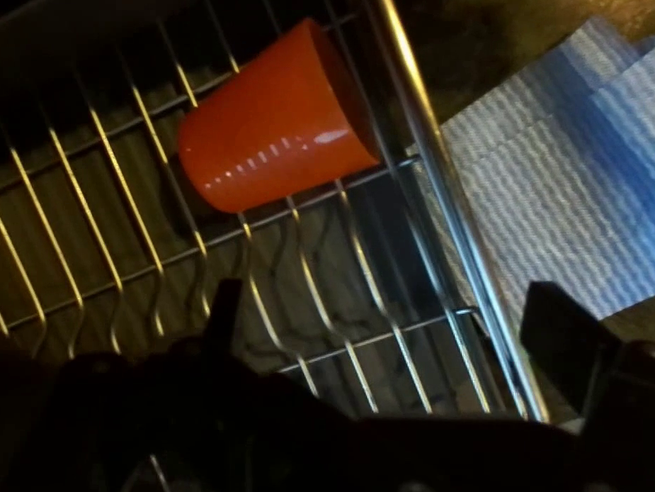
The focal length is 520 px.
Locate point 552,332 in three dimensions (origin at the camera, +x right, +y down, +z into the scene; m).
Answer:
(0.061, 0.024, 0.148)

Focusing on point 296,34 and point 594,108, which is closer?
point 296,34

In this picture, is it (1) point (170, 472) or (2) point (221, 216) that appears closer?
(2) point (221, 216)

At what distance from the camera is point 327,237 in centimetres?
31.0

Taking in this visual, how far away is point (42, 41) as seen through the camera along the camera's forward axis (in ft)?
0.751

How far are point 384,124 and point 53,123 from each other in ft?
0.665

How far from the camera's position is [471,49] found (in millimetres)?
327

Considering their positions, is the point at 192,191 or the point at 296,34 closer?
the point at 296,34

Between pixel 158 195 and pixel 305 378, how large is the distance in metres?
0.147

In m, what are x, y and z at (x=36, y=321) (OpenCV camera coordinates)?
(-0.193, 0.050, 0.330)

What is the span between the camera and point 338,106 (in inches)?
8.69

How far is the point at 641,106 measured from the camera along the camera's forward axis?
292 millimetres

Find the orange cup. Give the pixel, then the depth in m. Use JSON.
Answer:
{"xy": [273, 128], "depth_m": 0.231}

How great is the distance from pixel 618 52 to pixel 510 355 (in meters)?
0.176

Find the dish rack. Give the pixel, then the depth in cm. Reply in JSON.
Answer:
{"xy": [459, 213], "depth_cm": 23.5}

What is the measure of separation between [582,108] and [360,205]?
0.446 feet

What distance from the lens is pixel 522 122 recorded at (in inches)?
12.81

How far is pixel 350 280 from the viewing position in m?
0.314

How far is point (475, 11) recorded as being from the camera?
324 millimetres
